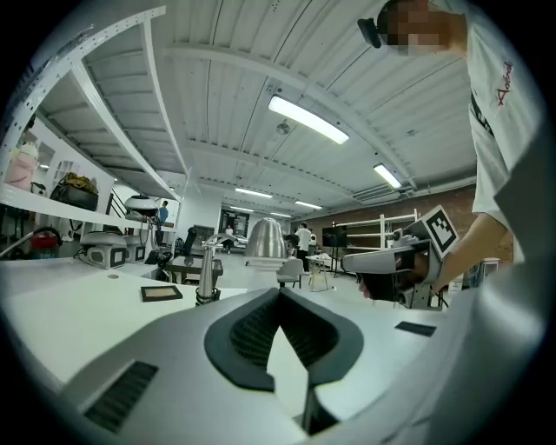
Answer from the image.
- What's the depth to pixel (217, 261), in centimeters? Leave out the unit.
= 176.9
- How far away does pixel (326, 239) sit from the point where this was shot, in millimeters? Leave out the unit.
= 4575
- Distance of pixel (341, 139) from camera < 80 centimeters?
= no
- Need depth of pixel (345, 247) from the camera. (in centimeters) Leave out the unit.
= 397.9
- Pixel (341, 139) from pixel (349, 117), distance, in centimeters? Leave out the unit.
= 31.8
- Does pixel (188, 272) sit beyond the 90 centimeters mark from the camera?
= yes
